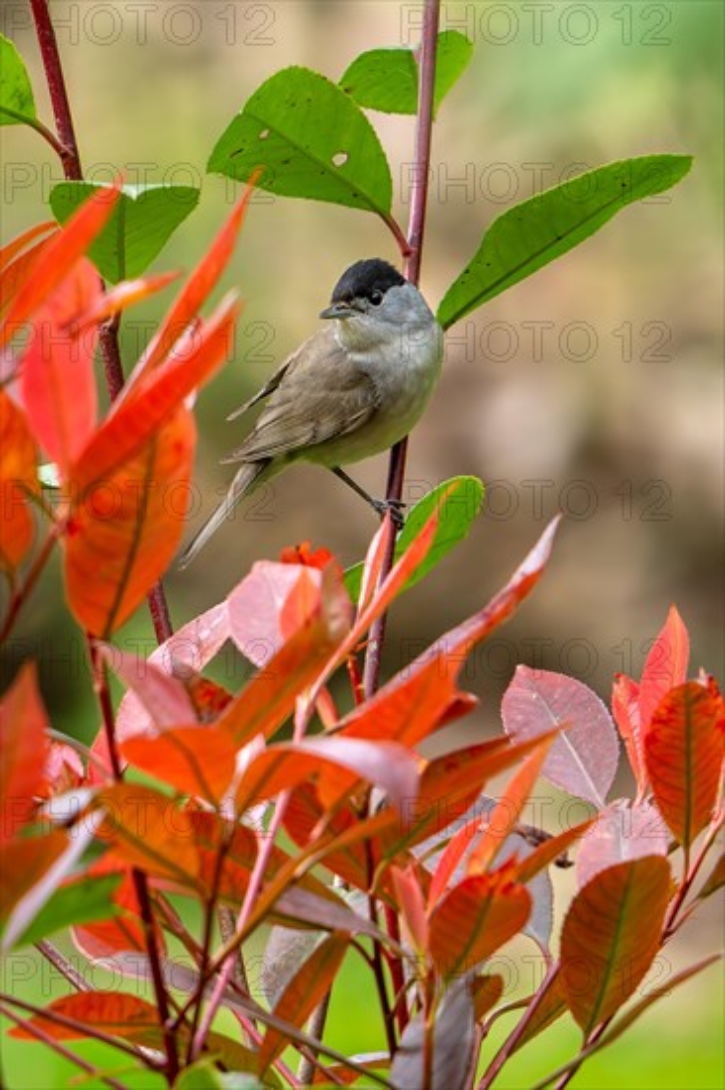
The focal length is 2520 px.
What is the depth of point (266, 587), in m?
0.792
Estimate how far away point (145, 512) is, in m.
0.748
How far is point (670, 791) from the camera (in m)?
0.801
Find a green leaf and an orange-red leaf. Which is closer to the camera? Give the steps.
Green leaf: at (555, 226), depth ≈ 95.6 cm
Orange-red leaf: at (442, 664), depth ≈ 75.8 cm
Comparison: 75.8 < 95.6
Closer to the camera: orange-red leaf
